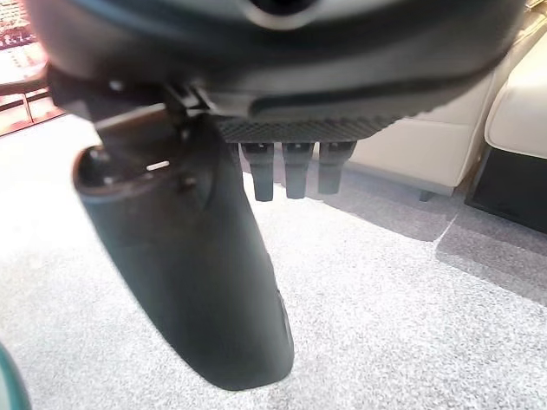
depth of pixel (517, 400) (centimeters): 34
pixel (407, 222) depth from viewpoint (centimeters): 66
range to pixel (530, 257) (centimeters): 52
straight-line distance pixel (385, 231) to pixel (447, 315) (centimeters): 24
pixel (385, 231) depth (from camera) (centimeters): 65
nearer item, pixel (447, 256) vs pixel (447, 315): pixel (447, 315)
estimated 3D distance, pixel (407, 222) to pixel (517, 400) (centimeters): 39
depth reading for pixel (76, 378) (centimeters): 47
